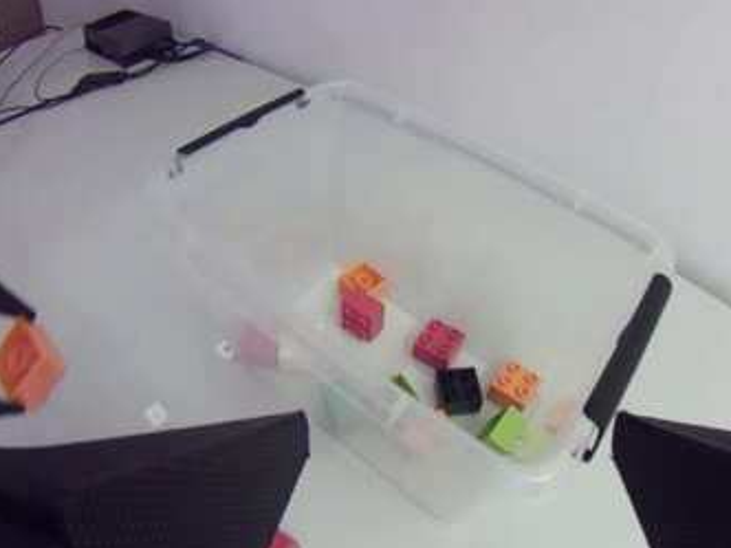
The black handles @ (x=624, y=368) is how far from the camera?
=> 192 mm from the camera.
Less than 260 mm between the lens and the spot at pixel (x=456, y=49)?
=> No.
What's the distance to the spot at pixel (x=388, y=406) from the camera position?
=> It's about 191 mm away.
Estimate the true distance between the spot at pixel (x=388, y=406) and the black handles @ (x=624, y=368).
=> Approximately 103 mm.
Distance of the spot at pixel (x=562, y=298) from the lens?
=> About 321 mm from the camera.
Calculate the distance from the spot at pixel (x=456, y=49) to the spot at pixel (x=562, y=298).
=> About 361 mm apart.
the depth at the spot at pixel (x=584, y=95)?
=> Looks like 471 mm.
